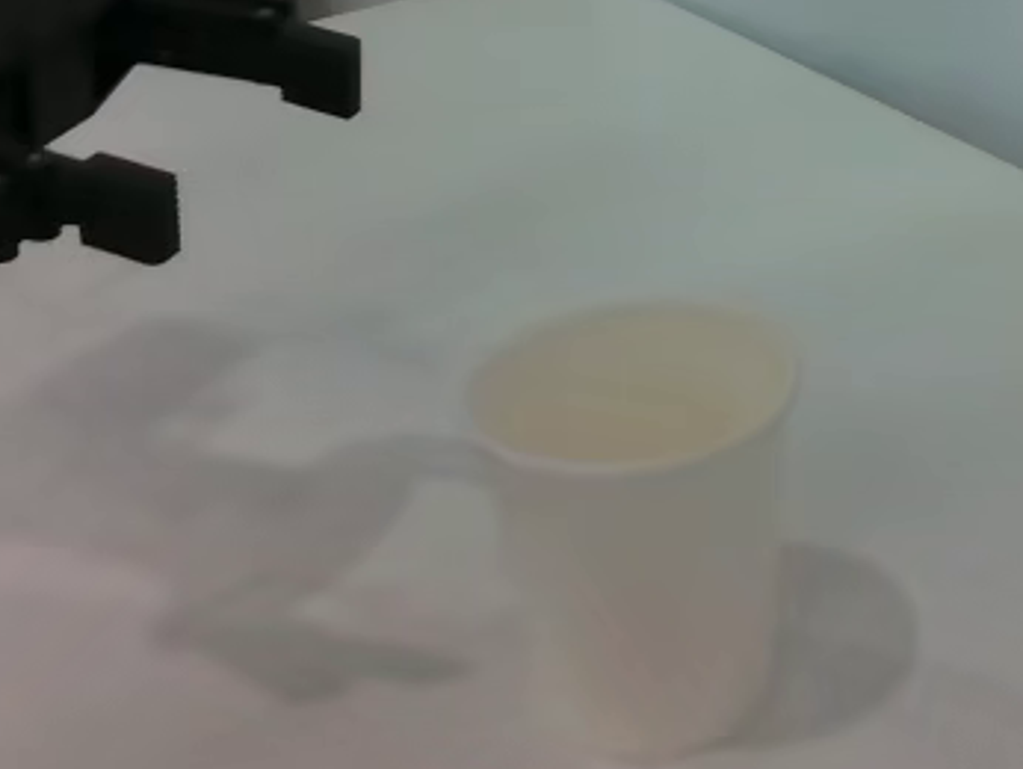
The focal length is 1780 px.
Edge to edge, how wide is the cup located at (631, 522)? (in mm) -> 60 millimeters.
Longest visible extent of the cup located at (631, 522)? (in mm) -> 99 millimeters.
Camera-to-cup located at (631, 522) range? (in mm) -> 368 millimeters.
